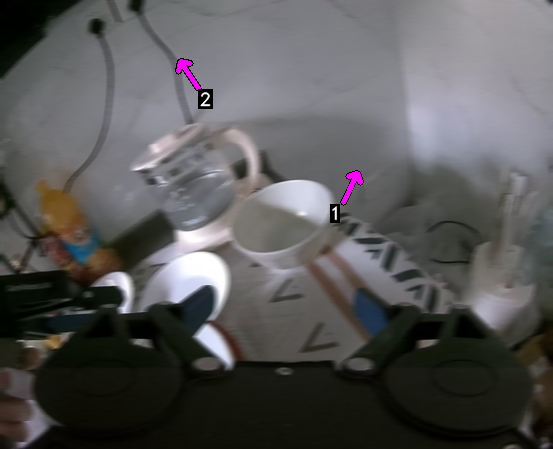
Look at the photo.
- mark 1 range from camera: 0.839 m
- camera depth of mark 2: 0.432 m
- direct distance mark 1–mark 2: 0.645 m
